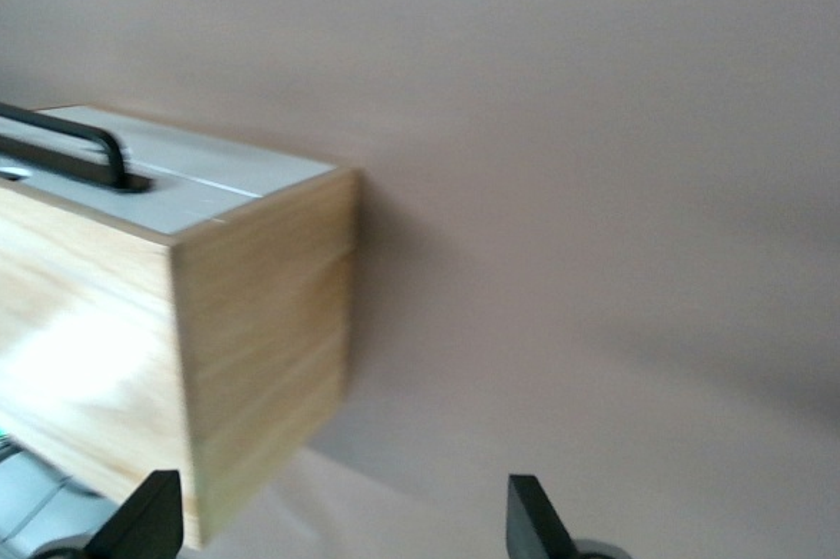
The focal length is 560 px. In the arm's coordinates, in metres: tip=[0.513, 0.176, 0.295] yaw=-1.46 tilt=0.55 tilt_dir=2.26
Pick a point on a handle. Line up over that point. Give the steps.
Handle: at (116, 177)
Where the gripper would land: (549, 221)
Error right in the picture ≈ -0.260 m
Error up in the picture ≈ 0.039 m
Picture right, in the arm's axes = (cos(yaw), sin(yaw)) = (cos(-1.46), sin(-1.46)) = (0.111, -0.994)
Picture up, in the arm's axes = (-sin(yaw), cos(yaw)) = (0.994, 0.111)
Move = error right × picture right + error up × picture up = -0.260 × (0.111, -0.994) + 0.039 × (0.994, 0.111) = (0.010, 0.263) m
New position = tip + move = (0.513, 0.176) + (0.010, 0.263) = (0.523, 0.439) m
Distance to move = √(0.010² + 0.263²) = 0.263 m
Lined up already (within 0.02 m)? 0.263 ≥ 0.02, so no
